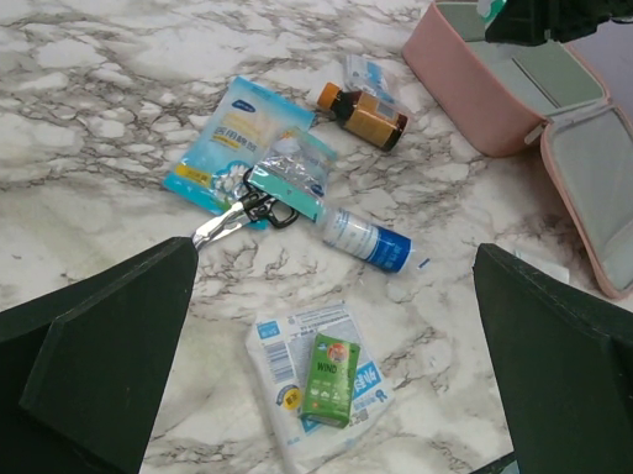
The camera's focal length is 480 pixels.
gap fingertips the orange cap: 40.0 cm
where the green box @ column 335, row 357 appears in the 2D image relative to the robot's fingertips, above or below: below
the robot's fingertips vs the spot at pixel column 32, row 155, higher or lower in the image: lower
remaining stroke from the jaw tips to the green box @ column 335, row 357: 5.5 cm
